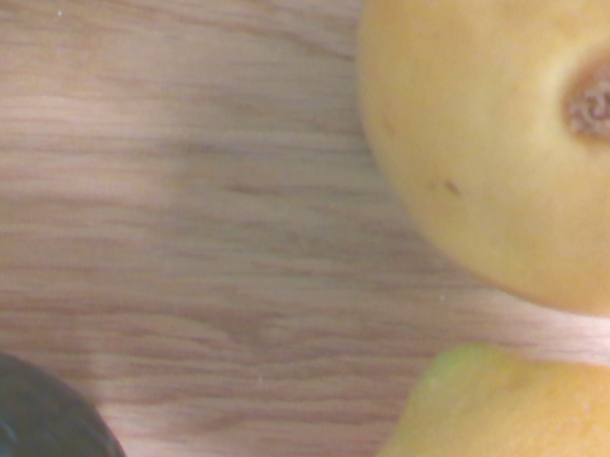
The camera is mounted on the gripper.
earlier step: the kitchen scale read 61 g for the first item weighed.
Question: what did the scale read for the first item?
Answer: 61 g

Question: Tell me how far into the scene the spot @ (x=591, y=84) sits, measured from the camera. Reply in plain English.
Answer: It's 4.1 in away.

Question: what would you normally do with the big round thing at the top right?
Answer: it looks like a fruit, so you'd normally eat it.

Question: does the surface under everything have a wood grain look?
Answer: yes, it has a wood grain pattern running across it.

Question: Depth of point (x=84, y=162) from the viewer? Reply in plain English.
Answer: 6.8 in.

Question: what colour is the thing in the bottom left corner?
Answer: it's a very dark grey-green, almost black.

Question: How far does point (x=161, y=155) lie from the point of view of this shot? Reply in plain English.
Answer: Roughly 6.8 in from the viewpoint.

